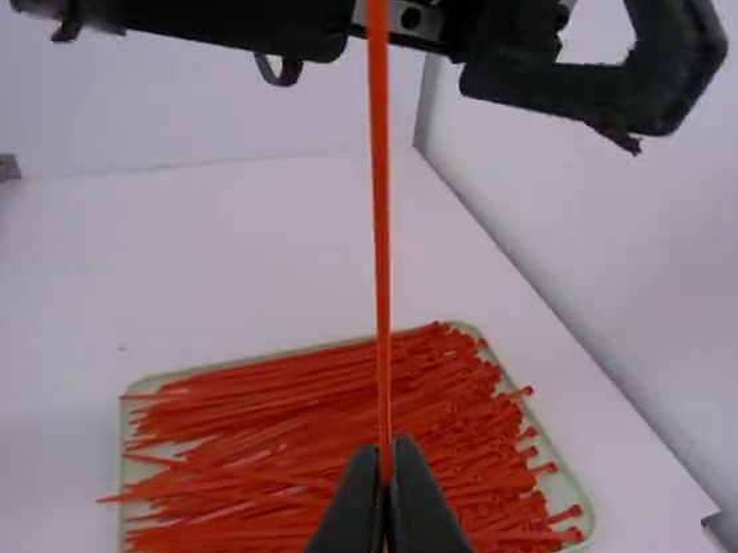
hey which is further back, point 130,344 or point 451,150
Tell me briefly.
point 451,150
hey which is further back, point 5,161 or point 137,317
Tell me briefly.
point 5,161
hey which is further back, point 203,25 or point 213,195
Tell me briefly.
point 213,195
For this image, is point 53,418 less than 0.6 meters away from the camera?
yes
